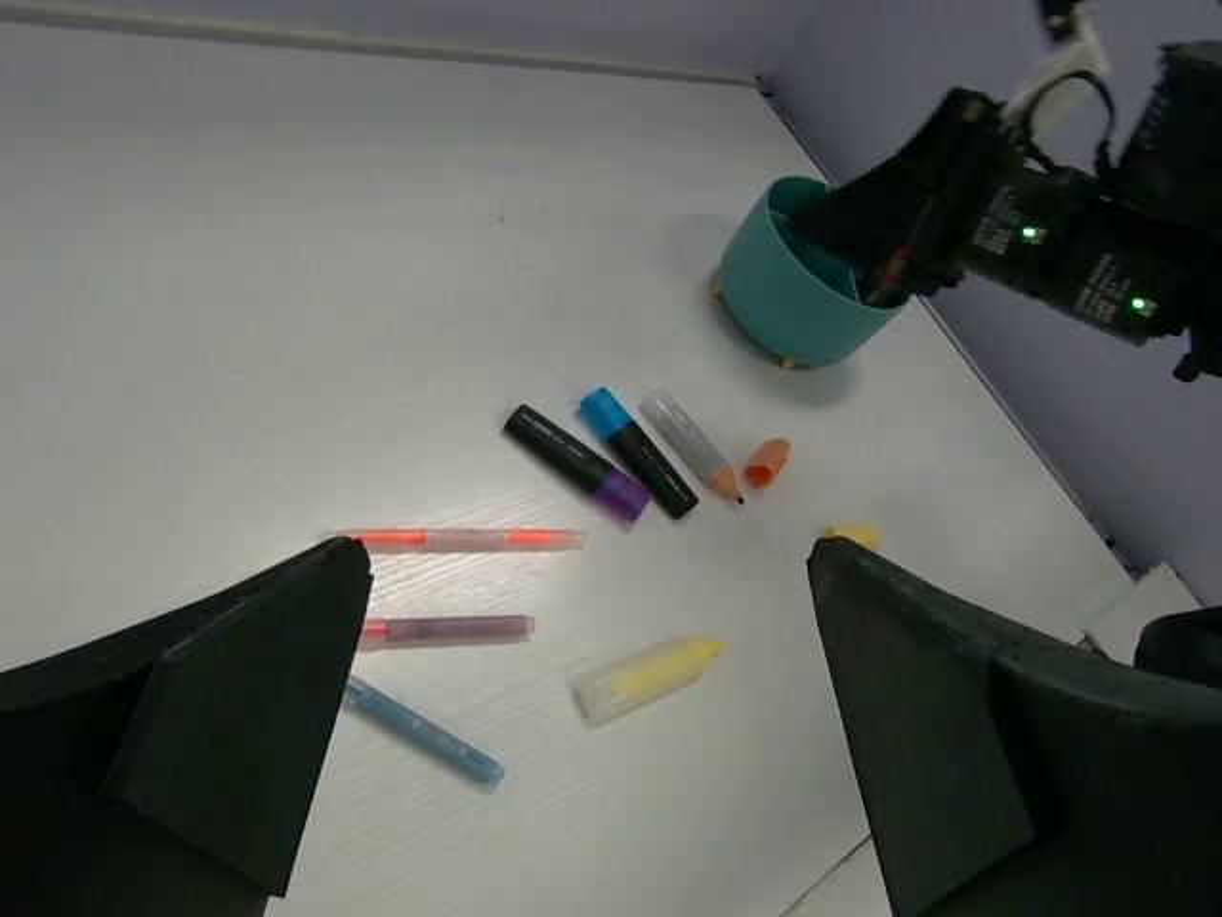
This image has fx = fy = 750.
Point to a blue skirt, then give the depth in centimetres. I don't see a blue skirt.
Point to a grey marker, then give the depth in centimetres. column 690, row 446, 53 centimetres
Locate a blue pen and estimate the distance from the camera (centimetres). column 424, row 734, 36 centimetres
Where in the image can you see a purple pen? column 447, row 627
